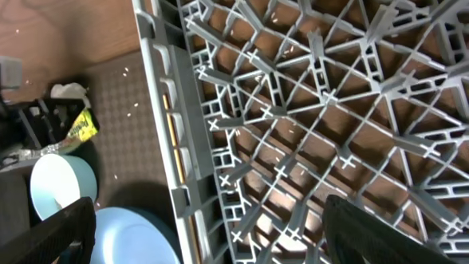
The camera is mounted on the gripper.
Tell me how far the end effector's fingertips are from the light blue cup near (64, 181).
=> Distance is 439 mm.
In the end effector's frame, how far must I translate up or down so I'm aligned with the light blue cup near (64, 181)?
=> Move the gripper 206 mm down.
